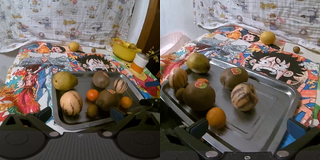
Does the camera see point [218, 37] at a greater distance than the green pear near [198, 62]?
yes
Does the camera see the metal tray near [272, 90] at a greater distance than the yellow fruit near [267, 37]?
no
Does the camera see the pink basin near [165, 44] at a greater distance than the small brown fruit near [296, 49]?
yes
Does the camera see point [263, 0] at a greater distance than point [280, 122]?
yes
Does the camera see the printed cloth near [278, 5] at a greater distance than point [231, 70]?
yes
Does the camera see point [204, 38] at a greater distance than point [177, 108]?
yes
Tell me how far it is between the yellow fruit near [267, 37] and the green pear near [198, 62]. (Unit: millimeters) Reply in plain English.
Best guess: 286 mm.
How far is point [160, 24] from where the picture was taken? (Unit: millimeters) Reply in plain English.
The camera is 1218 mm from point [160, 24].
